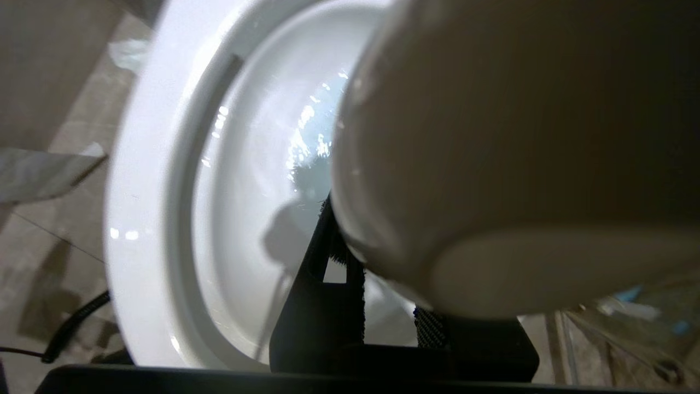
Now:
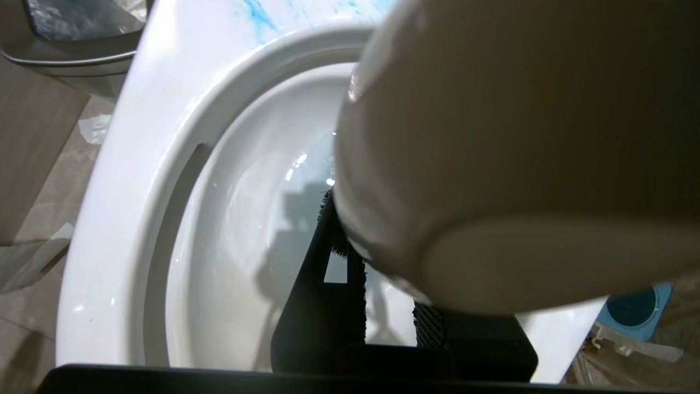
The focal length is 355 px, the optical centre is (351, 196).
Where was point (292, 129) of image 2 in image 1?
[316, 57]
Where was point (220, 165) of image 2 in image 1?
[247, 82]
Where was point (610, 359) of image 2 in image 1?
[591, 317]
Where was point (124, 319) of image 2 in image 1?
[159, 202]
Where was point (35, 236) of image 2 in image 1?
[66, 151]
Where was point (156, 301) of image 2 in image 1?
[185, 197]
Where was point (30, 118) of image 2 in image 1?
[64, 34]
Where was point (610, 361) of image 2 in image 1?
[591, 319]
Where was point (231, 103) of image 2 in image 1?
[264, 18]
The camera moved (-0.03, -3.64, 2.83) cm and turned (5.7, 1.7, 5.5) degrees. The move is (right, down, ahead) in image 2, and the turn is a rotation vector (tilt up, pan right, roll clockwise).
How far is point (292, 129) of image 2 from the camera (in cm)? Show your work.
Match in image 1: (316, 57)
Lens distortion: small
Without the rotation = (316, 57) rotated by (-5.7, -1.7, -5.5) degrees = (296, 100)
Shift in y = 100 - 129 = -29 px
Pixels from centre = 100 - 196 = -96 px
Depth = (focal length * move down - pixels from centre * move ahead) / shift = (355 * (-3.64) - (-96) * 2.83) / (-29) = (-1292.2 - (-271.68)) / (-29) = -1020.52 / (-29) = 35.2 cm
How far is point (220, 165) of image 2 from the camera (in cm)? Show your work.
Match in image 1: (247, 82)
Lens distortion: small
Without the rotation = (247, 82) rotated by (-5.7, -1.7, -5.5) degrees = (230, 130)
Shift in y = 130 - 165 = -35 px
Pixels from centre = 130 - 196 = -66 px
Depth = (focal length * move down - pixels from centre * move ahead) / shift = (355 * (-3.64) - (-66) * 2.83) / (-35) = (-1292.2 - (-186.78)) / (-35) = -1105.42 / (-35) = 31.6 cm
